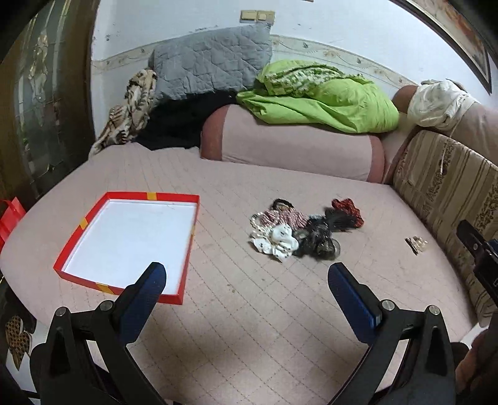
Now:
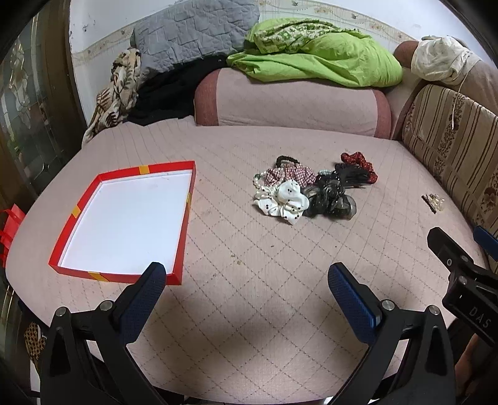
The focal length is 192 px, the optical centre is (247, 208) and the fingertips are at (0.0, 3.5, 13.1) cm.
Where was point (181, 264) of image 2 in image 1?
[183, 287]
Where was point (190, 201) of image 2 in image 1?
[193, 232]
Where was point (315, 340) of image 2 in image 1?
[295, 359]
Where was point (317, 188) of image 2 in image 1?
[307, 231]
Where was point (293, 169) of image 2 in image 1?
[287, 212]
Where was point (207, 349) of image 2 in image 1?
[201, 361]
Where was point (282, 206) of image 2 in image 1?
[275, 246]
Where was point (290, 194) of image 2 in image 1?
[283, 236]
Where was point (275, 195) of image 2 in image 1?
[270, 235]
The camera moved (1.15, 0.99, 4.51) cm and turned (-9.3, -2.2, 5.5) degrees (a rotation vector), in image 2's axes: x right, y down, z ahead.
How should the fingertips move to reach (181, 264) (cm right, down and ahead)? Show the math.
Match in image 1: (183, 287)
Lens distortion: too large to triangulate
Depth ~ 24.1 cm
Right of the camera ~ -8.9 cm
Down from the camera ~ 7.5 cm
Offset = (right, down, depth) - fingertips = (-8.9, 7.5, 24.1) - (0.0, 3.5, 13.1) = (-8.9, 4.0, 11.0) cm
Between the fingers? no
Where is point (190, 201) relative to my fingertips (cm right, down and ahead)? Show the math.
Match in image 1: (193, 232)
Lens distortion: too large to triangulate
Depth ~ 31.7 cm
Right of the camera ~ -9.9 cm
Down from the camera ~ -1.3 cm
Offset = (right, down, depth) - fingertips = (-9.9, -1.3, 31.7) - (0.0, 3.5, 13.1) = (-9.9, -4.8, 18.6) cm
Between the fingers? no
